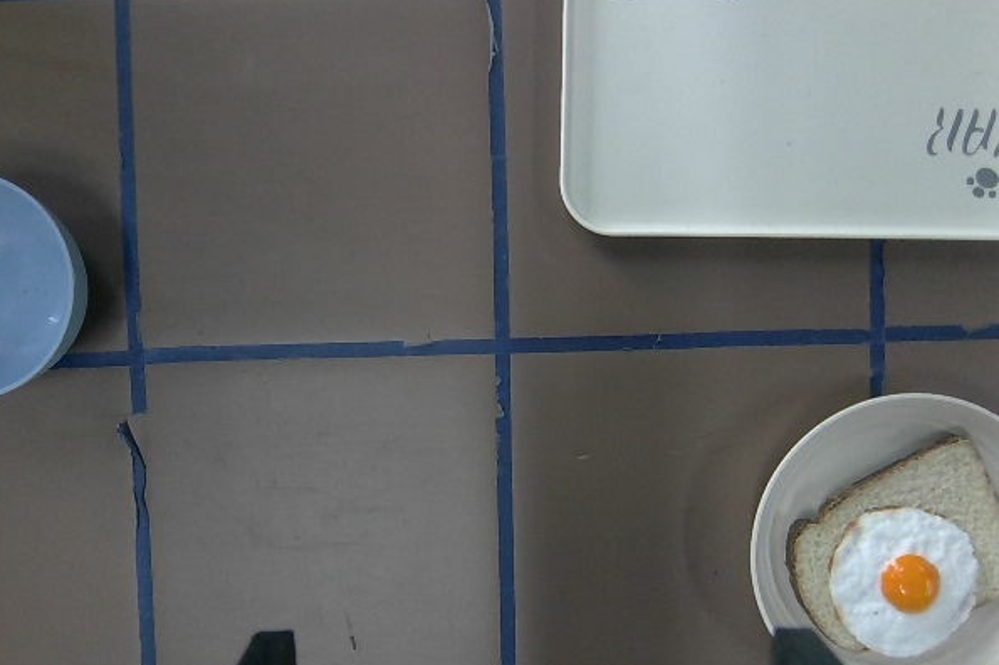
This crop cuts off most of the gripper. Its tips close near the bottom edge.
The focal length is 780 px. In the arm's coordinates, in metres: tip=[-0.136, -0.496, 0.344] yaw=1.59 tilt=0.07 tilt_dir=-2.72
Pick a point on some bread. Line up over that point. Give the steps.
Bread: pixel (941, 481)
Spot straight below the gripper: (501, 438)
Error right in the image ≈ 0.273 m
Error up in the image ≈ -0.025 m
Image right, in the arm's axes = (cos(yaw), sin(yaw)) = (cos(1.59), sin(1.59)) = (-0.019, 1.000)
Image up, in the arm's axes = (-sin(yaw), cos(yaw)) = (-1.000, -0.019)
Move = error right × image right + error up × image up = 0.273 × (-0.019, 1.000) + (-0.025) × (-1.000, -0.019) = (0.020, 0.273) m
New position = tip + move = (-0.136, -0.496) + (0.020, 0.273) = (-0.116, -0.223) m
Length of the move = √(0.020² + 0.273²) = 0.274 m
Lined up to begin with (within 0.02 m)? 0.274 ≥ 0.02, so no
